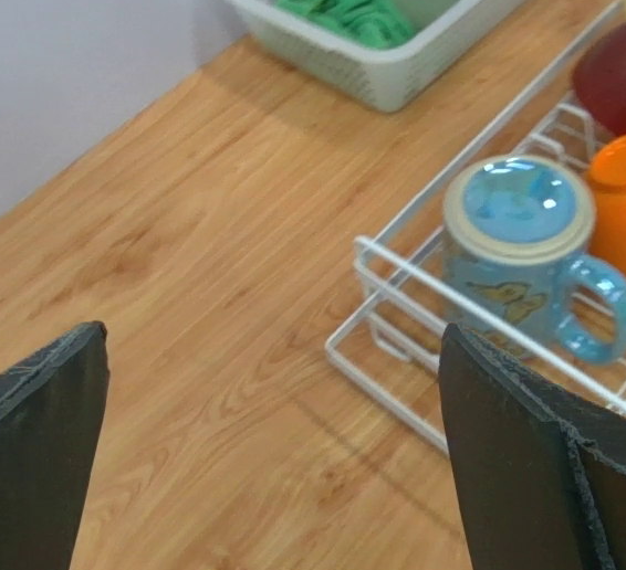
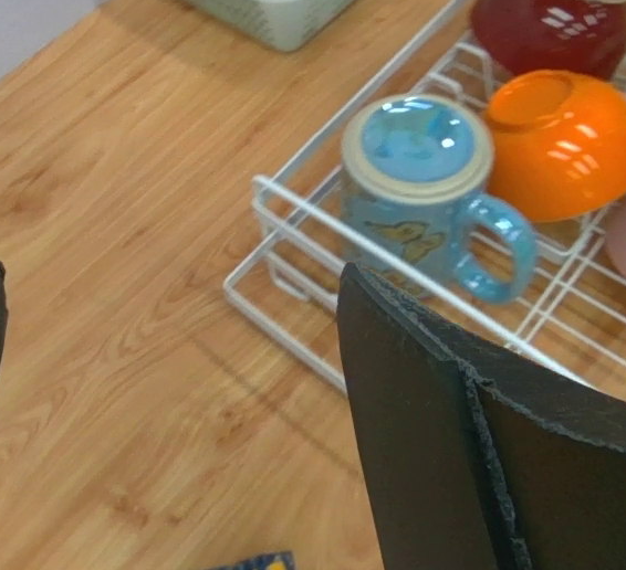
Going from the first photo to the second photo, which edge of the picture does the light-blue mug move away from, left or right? Right
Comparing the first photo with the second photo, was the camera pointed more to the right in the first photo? No
